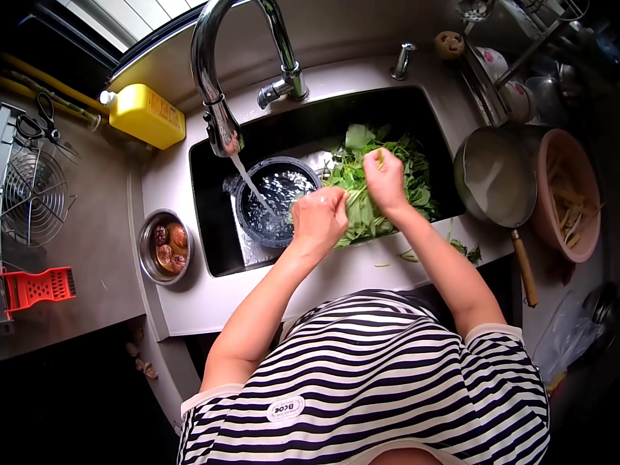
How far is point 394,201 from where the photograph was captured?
0.338m

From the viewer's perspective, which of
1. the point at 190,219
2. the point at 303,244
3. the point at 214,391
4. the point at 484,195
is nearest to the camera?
the point at 214,391

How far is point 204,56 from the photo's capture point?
18.6 cm

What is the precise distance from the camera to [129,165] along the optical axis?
1.640ft

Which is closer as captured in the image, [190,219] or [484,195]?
[484,195]

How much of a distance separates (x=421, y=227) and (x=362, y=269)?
17.6 cm

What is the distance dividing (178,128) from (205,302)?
0.437 m

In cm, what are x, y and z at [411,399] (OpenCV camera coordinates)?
(8.8, 14.4, 15.5)

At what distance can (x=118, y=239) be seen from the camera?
0.465 meters

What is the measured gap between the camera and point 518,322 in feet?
1.384

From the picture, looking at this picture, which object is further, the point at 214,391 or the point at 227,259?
the point at 227,259

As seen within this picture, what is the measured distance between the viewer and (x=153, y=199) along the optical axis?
1.787 ft

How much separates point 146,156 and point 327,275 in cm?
58.0

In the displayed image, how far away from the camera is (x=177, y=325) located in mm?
516

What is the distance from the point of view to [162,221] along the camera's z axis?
0.520 metres

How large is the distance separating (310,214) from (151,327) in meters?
0.507

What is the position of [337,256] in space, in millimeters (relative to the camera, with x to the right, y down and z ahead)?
(55, 49, 480)

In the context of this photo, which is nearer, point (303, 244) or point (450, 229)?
point (303, 244)

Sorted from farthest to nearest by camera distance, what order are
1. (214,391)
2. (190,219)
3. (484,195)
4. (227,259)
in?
(227,259) > (190,219) > (484,195) > (214,391)

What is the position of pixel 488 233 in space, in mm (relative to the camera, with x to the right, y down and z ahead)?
(413, -3, 440)

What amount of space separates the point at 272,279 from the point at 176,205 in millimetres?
379

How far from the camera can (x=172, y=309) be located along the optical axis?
517 mm

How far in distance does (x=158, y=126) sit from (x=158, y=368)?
61.6cm
